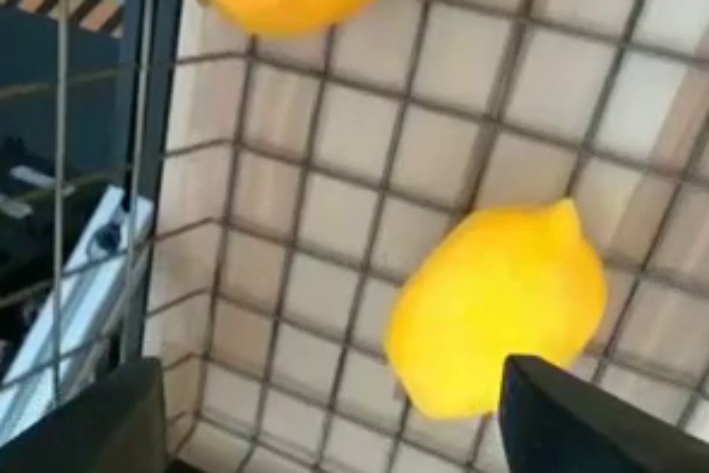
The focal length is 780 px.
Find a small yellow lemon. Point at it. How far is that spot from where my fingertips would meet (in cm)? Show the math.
Where the fingertips would meet: pixel (338, 394), depth ≈ 10.9 cm
Small yellow lemon: pixel (501, 301), depth ≈ 18.6 cm
Ahead = object depth - fingertip depth = 18.6 - 10.9 = 7.7 cm
Right of the fingertips ≈ 4.6 cm
Down from the fingertips ≈ -0.9 cm
Distance = √(ahead² + right² + down²) = √(7.7² + 4.6² + (-0.9)²) = 9.0 cm
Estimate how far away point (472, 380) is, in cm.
19.4
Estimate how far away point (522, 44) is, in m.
0.202
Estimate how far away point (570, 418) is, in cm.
8.5
